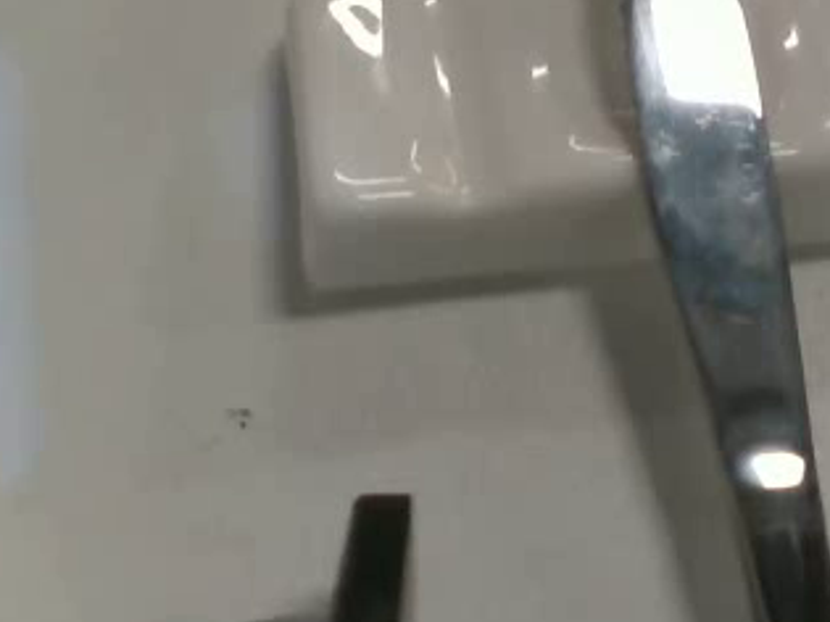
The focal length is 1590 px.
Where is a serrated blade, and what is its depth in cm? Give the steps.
Position in the image: (686, 30)
Edge pixels: (665, 252), (779, 233)
Span in the image = √((779 - 665)² + (252 - 233)²) = 116 px
True span ≈ 1.4 cm
Distance = focal length · true span / span in the image = 1590 · 1.4 / 116 = 19.2 cm
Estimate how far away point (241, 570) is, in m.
0.198
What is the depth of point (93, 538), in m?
0.199
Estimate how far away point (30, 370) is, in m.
0.207
